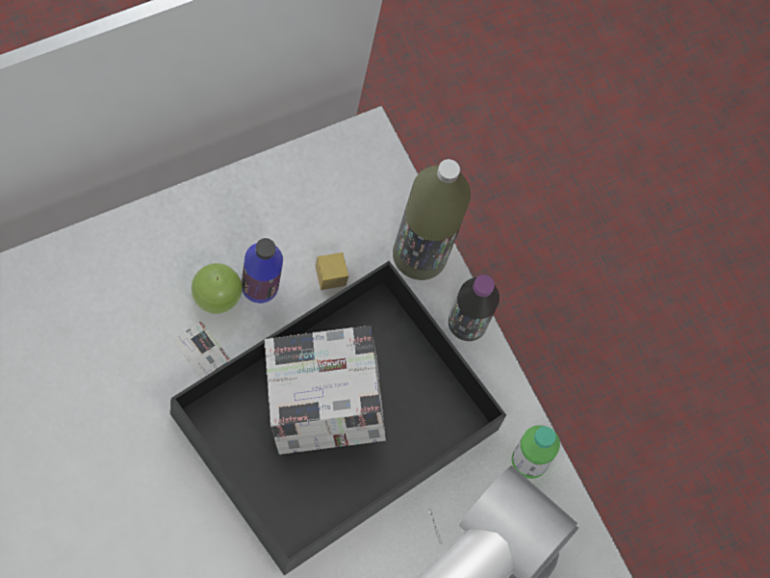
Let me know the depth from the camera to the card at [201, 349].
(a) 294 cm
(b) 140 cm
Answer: (a) 294 cm
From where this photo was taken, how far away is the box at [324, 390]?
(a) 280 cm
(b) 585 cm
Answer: (a) 280 cm
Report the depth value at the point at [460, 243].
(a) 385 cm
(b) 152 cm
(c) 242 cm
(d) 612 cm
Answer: (a) 385 cm
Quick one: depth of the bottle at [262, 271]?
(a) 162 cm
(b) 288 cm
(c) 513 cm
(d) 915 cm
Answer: (b) 288 cm
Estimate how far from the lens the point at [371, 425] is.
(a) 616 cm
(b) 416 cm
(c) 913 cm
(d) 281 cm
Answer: (d) 281 cm
